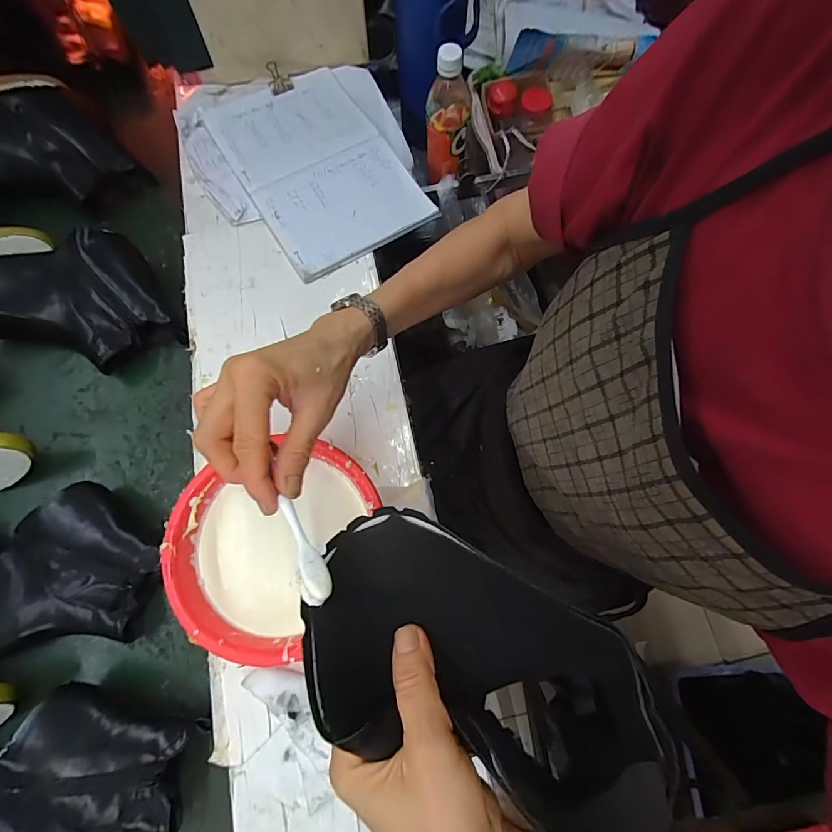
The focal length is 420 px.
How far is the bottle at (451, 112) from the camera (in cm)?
58.2
